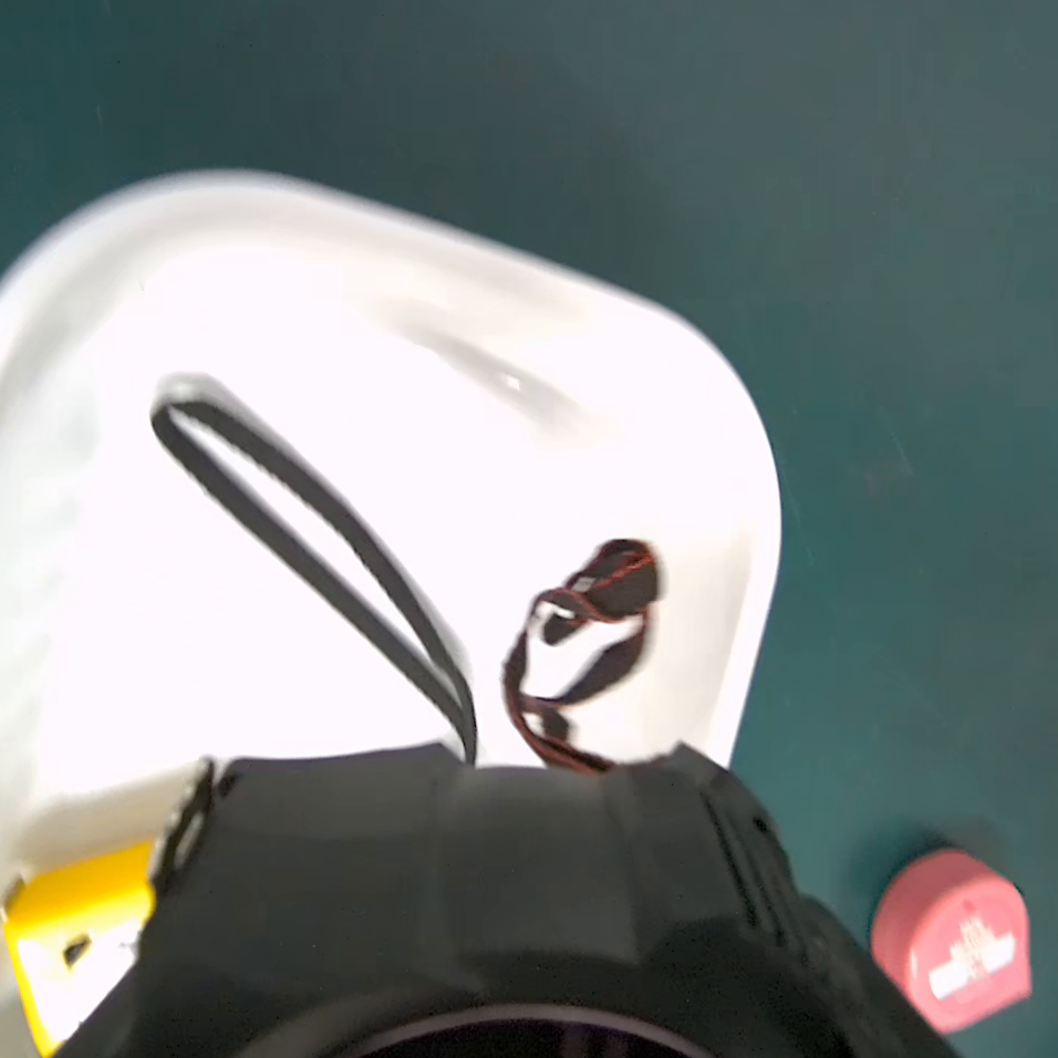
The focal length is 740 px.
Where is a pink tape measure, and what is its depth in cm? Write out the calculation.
Location: (950, 923)
Endpoints: (900, 874), (1015, 1003)
Size in the image = sqrt((1015 - 900)^2 + (1003 - 874)^2) = 173 px
Real size: about 6.5 cm
Distance from the camera = focal length * real size / size in the image = 740 * 6.5 / 173 = 27.8 cm
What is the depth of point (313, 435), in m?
0.194
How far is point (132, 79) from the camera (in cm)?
17.2
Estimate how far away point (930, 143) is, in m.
0.237
